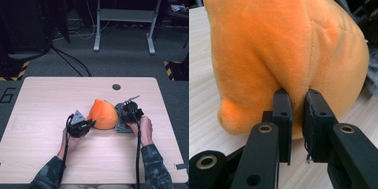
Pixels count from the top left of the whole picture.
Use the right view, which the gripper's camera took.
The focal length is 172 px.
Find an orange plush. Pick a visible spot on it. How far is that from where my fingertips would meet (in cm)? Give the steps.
Where the fingertips would meet: pixel (295, 105), depth ≈ 11.4 cm
Orange plush: pixel (283, 50), depth ≈ 8.9 cm
Forward = object depth - fingertip depth = 8.9 - 11.4 = -2.5 cm
Right of the fingertips ≈ -0.8 cm
Down from the fingertips ≈ -3.0 cm
Total distance = sqrt(forward^2 + right^2 + down^2) = sqrt((-2.5)^2 + (-0.8)^2 + (-3.0)^2) = 4.0 cm
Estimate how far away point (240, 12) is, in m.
0.092
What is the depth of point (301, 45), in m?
0.088
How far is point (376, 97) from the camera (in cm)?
20.3
